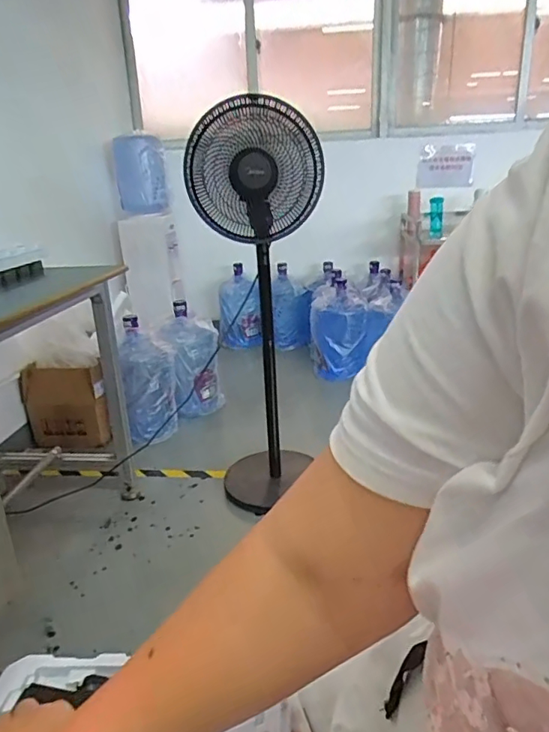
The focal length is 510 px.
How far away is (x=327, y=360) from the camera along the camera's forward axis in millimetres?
2424

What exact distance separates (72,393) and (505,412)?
194.7cm

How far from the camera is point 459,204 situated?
8.631 ft

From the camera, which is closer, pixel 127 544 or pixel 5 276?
pixel 5 276

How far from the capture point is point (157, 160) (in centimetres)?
243.4

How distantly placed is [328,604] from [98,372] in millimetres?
1917

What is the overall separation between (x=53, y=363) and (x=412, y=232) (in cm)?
175.6

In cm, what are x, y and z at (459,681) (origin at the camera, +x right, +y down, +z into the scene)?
(7.2, 12.4, 20.0)

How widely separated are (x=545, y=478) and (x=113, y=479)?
5.766 feet

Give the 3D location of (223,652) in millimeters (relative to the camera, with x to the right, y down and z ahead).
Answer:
(-28, 155, 277)

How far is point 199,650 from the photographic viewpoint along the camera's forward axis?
28.1 centimetres

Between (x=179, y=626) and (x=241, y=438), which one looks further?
(x=241, y=438)

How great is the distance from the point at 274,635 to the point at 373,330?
7.173ft

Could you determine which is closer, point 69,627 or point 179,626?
point 179,626

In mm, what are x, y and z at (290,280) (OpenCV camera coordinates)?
(91, -486, 2885)

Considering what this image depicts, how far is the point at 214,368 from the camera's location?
2224 millimetres

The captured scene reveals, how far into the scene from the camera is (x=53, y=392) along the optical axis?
1.911 meters

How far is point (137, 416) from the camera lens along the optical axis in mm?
1903

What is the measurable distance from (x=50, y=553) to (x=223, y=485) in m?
0.528

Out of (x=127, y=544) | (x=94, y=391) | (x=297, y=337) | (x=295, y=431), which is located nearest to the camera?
(x=127, y=544)

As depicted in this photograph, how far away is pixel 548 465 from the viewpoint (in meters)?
0.164

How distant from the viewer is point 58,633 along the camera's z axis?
116.7 centimetres

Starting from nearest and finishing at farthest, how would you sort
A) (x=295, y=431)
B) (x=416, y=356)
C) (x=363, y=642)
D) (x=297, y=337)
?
(x=416, y=356) → (x=363, y=642) → (x=295, y=431) → (x=297, y=337)
